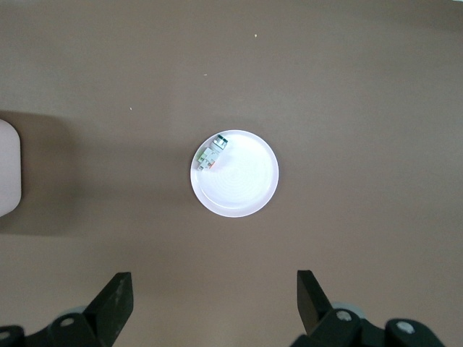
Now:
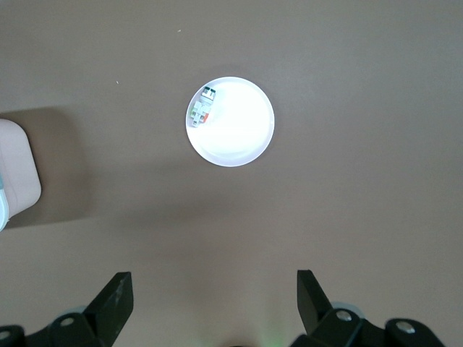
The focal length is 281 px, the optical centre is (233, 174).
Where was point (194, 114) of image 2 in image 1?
[202, 160]
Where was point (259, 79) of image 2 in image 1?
[271, 139]
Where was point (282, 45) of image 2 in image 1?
[300, 112]
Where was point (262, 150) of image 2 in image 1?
[261, 206]
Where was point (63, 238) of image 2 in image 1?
[31, 254]
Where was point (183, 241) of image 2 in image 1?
[160, 279]
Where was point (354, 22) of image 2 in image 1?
[369, 108]
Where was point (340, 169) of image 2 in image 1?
[328, 238]
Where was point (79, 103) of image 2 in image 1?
[86, 120]
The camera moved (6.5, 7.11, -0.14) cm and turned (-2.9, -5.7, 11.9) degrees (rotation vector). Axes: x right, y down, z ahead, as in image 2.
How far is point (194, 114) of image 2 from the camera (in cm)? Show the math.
In image 1: (202, 160)
Lens distortion: small
With the camera's turn undone = (202, 160) rotated by (2.9, 5.7, -11.9) degrees = (226, 150)
Parallax in y = 150 - 114 = 36 px
Pixels from centre = 150 - 174 = -24 px
Depth = (focal length · move down - pixels from centre · move ahead) / parallax = (281 · 7.11 - (-24) · (-0.14)) / 36 = (1997.91 - 3.36) / 36 = 1994.55 / 36 = 55.4 cm
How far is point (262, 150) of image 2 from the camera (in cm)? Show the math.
In image 1: (261, 206)
Lens distortion: small
With the camera's turn undone = (261, 206) rotated by (2.9, 5.7, -11.9) degrees = (294, 183)
Parallax in y = 183 - 150 = 33 px
Pixels from centre = 183 - 174 = 9 px
Depth = (focal length · move down - pixels from centre · move ahead) / parallax = (281 · 7.11 - 9 · (-0.14)) / 33 = (1997.91 - (-1.26)) / 33 = 1999.17 / 33 = 60.6 cm
